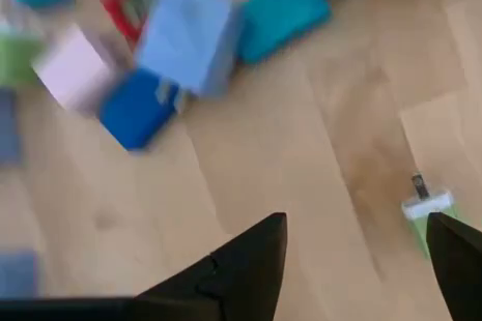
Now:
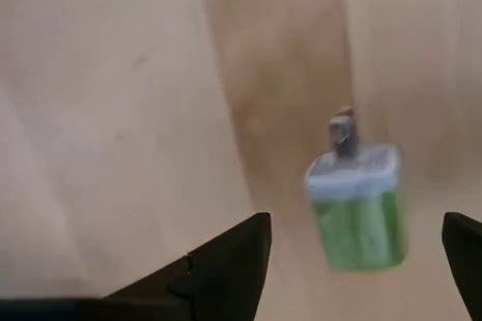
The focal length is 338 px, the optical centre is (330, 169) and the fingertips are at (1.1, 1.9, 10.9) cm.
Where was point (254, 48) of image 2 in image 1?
[357, 148]
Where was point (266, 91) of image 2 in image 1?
[367, 172]
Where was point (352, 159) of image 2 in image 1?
[427, 196]
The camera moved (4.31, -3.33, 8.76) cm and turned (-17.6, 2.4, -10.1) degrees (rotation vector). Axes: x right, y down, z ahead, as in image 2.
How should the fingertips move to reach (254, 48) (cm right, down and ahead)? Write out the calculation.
Same point in image 1: (357, 148)
Lens distortion: small
Corrected for the turn = (357, 148) rotated by (17.6, -2.4, 10.1) degrees = (357, 43)
Disparity in x = 357 - 254 = 103 px
Pixels from centre = 357 - 330 = 27 px
Depth = (focal length * move right - pixels from centre * move ahead) / disparity = (338 * 4.31 - 27 * 8.76) / 103 = (1456.78 - 236.52) / 103 = 1220.26 / 103 = 11.8 cm
Right of the camera = (x - centre x) * depth / focal length = (254 - 330) * 11.8 / 338 = -2.7 cm
Down from the camera = (y - centre y) * depth / focal length = (48 - 169) * 11.8 / 338 = -4.2 cm
From the fingertips = (right, down, depth) - fingertips = (-2.7, -4.2, 11.8) - (1.1, 1.9, 10.9) = (-3.8, -6.1, 0.9) cm
Is that point where the fingertips would close? no
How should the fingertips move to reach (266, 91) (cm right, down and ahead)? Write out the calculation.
Same point in image 1: (367, 172)
Lens distortion: small
Corrected for the turn = (367, 172) rotated by (17.6, -2.4, 10.1) degrees = (362, 71)
Disparity in x = 362 - 266 = 96 px
Pixels from centre = 362 - 330 = 32 px
Depth = (focal length * move right - pixels from centre * move ahead) / disparity = (338 * 4.31 - 32 * 8.76) / 96 = (1456.78 - 280.32) / 96 = 1176.46 / 96 = 12.3 cm
Right of the camera = (x - centre x) * depth / focal length = (266 - 330) * 12.3 / 338 = -2.3 cm
Down from the camera = (y - centre y) * depth / focal length = (91 - 169) * 12.3 / 338 = -2.8 cm
From the fingertips = (right, down, depth) - fingertips = (-2.3, -2.8, 12.3) - (1.1, 1.9, 10.9) = (-3.4, -4.7, 1.4) cm
Is that point where the fingertips would close? no
